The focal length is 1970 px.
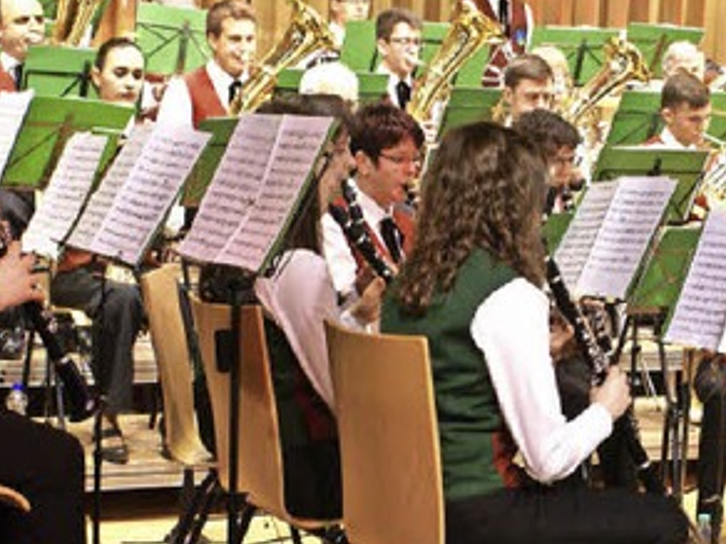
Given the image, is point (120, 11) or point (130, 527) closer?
point (130, 527)

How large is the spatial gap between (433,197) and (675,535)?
82 cm

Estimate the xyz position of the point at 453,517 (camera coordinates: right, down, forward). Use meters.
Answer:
(0.17, 0.46, 3.66)

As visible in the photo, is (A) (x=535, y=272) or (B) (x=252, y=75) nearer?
(A) (x=535, y=272)

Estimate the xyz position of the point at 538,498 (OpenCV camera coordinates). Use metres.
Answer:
(0.33, 0.43, 3.73)

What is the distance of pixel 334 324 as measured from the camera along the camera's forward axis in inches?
149

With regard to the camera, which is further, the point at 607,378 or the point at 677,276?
the point at 677,276

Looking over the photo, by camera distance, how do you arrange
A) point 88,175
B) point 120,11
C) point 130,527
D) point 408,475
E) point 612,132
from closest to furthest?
point 408,475 < point 88,175 < point 130,527 < point 612,132 < point 120,11

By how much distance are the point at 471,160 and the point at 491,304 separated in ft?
1.13

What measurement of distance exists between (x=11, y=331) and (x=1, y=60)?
5.39 ft

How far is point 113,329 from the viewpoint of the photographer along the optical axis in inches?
262

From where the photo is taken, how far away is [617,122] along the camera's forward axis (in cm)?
778

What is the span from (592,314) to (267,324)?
1105 millimetres

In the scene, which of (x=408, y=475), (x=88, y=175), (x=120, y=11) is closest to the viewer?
(x=408, y=475)

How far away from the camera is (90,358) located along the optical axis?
6992mm

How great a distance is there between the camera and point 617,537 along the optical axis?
377 centimetres

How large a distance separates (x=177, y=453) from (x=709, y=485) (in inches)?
71.4

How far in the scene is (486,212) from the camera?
3.78m

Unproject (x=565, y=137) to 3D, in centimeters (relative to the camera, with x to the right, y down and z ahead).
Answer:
(65, -43, 627)

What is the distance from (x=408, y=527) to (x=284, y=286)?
1021 millimetres

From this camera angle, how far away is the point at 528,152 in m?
3.90

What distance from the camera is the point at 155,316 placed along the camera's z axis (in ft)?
16.1

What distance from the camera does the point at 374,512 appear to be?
3.74 m
